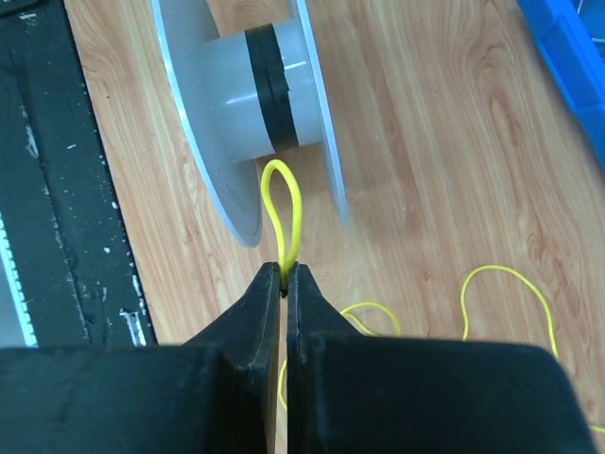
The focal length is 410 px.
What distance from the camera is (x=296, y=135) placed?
0.858 ft

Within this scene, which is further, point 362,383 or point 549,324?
point 549,324

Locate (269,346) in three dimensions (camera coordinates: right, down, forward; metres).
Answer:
(-0.006, 0.023, 0.077)

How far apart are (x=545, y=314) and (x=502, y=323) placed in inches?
1.49

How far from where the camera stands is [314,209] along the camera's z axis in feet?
1.228

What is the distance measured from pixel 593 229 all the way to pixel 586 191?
0.034m

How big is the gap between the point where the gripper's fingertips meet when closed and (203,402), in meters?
0.115

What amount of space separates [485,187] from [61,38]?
1.382 ft

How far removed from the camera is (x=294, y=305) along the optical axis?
0.102 m

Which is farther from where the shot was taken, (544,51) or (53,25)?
(53,25)

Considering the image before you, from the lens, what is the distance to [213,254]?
0.381 metres

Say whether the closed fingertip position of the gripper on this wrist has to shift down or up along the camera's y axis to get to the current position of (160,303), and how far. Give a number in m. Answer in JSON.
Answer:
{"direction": "down", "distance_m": 0.056}

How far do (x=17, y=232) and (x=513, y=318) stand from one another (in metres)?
0.475

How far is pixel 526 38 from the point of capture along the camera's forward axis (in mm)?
359

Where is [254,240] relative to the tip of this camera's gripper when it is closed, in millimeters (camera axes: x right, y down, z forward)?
(-18, -8, 114)

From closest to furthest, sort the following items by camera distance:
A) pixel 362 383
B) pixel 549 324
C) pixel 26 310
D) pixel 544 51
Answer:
pixel 362 383, pixel 544 51, pixel 549 324, pixel 26 310

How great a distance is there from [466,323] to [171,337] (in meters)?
0.275

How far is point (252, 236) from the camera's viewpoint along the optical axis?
10.12 inches

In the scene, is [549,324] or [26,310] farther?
[26,310]

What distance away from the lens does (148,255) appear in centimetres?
38.4

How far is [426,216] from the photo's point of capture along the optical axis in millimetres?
370

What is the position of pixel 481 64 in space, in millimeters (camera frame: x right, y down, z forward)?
(157, -143, 362)

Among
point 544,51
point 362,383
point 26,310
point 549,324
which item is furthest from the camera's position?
point 26,310

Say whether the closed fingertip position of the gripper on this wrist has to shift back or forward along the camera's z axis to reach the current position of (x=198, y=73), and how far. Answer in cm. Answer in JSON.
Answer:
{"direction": "forward", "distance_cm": 7.2}

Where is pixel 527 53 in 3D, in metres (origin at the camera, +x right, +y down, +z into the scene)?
(0.195, -0.151, 0.360)

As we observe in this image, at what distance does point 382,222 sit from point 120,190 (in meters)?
0.250

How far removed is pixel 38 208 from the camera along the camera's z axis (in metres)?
0.381
